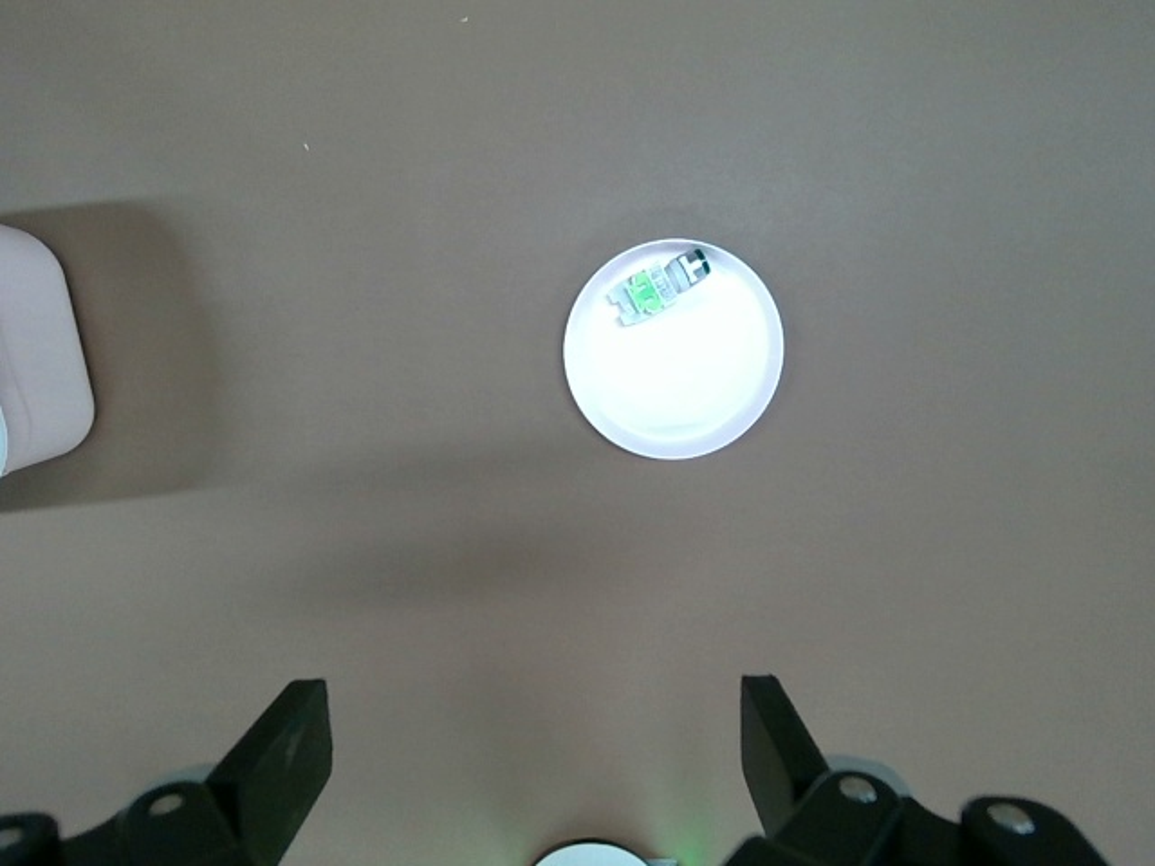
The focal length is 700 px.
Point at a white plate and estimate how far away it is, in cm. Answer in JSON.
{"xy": [686, 386], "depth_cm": 60.5}
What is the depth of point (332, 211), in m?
0.592
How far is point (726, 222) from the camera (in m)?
0.587
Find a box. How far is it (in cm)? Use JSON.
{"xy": [35, 341], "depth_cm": 54.4}
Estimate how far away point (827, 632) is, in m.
0.643
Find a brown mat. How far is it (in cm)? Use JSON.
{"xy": [361, 269], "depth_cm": 59.9}
